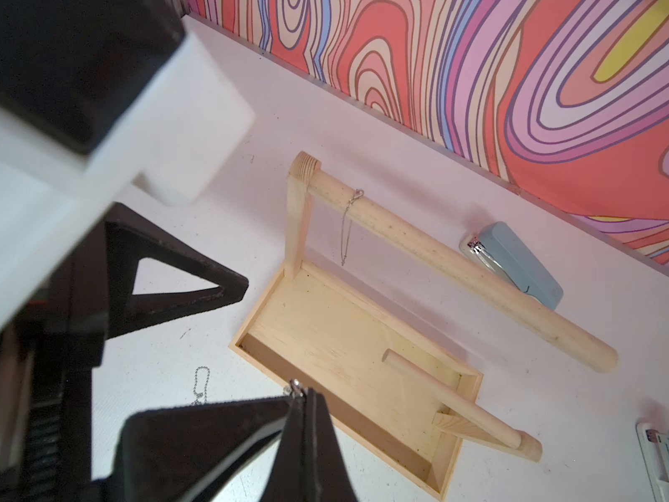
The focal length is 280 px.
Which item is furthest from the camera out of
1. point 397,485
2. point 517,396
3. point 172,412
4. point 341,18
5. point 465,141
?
point 465,141

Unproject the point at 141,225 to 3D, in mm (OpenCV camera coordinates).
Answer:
(-89, -11, 122)

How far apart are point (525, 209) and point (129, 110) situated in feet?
2.056

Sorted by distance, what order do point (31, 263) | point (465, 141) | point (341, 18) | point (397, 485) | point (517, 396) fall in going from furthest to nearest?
point (465, 141) > point (341, 18) > point (517, 396) > point (397, 485) > point (31, 263)

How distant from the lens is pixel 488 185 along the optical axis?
547 mm

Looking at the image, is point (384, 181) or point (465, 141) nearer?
point (384, 181)

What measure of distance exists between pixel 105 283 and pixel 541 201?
0.678 meters

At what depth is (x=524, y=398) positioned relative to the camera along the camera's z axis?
429 millimetres

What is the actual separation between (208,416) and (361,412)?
1.128ft

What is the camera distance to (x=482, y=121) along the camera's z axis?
0.519 metres

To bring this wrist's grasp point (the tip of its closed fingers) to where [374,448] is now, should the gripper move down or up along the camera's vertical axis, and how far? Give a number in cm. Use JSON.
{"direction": "down", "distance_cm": 16.6}

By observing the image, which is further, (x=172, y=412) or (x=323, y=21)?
(x=323, y=21)

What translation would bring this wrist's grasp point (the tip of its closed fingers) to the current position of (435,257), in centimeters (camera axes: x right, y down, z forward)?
(7.6, -4.6, 10.4)

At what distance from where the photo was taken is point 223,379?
1.183 ft

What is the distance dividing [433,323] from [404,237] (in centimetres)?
28.5

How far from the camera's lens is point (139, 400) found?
1.097 ft

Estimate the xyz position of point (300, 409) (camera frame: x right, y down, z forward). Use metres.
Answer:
(-0.011, 0.044, 0.084)

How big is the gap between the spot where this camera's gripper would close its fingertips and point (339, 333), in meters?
0.318

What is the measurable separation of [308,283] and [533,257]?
1.092 ft

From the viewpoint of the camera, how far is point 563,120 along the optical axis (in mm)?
467

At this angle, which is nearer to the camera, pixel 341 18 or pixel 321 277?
pixel 321 277

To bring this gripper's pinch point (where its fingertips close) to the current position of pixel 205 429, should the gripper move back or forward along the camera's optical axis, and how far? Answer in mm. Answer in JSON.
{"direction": "back", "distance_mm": 19}

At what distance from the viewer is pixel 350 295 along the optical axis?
1.326ft

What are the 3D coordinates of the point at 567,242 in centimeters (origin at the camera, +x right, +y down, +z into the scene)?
(40.7, -1.4, 53.4)

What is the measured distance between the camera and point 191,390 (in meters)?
0.349

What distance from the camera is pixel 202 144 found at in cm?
5.9

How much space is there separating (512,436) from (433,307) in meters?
0.200
